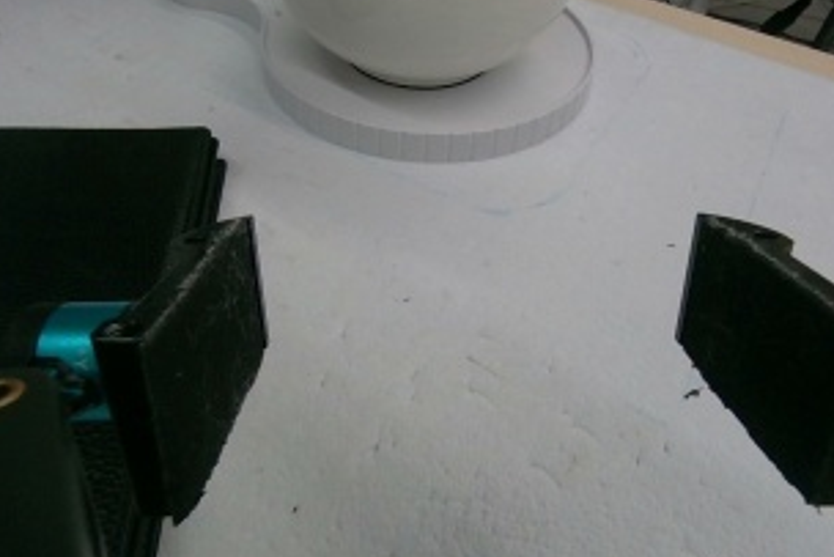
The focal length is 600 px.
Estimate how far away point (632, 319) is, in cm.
21.0
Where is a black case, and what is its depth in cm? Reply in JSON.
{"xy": [67, 204], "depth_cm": 20.6}
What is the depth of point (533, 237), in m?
0.233
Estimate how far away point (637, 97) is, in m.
0.299
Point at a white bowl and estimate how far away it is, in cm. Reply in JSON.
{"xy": [426, 17], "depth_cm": 21.9}
